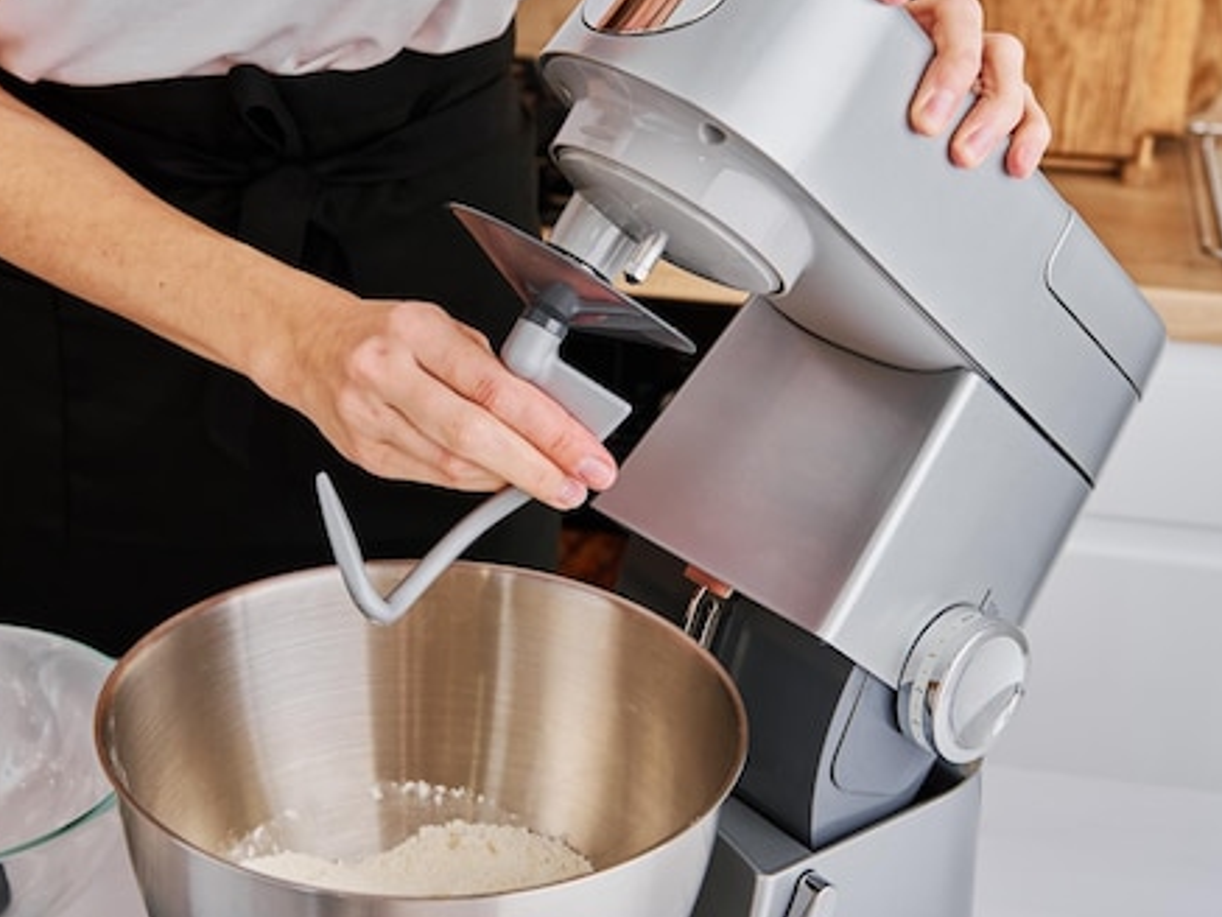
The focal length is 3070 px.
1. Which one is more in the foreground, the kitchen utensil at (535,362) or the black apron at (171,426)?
kitchen utensil
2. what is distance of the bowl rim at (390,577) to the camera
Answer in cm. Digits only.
116.5
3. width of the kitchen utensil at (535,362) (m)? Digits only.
0.093
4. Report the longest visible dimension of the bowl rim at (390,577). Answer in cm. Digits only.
24.9
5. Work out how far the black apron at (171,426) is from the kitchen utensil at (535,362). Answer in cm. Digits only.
52.0
